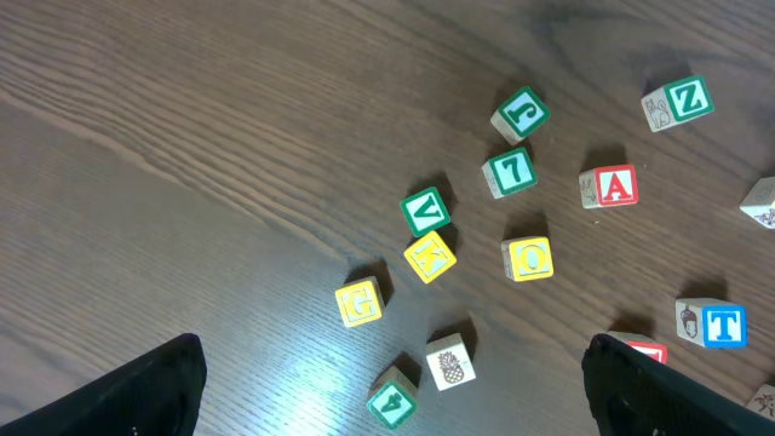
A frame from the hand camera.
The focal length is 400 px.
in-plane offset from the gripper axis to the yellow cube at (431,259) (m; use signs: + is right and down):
[0.032, 0.088]
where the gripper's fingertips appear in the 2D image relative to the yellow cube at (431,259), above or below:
below
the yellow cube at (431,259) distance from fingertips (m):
0.207
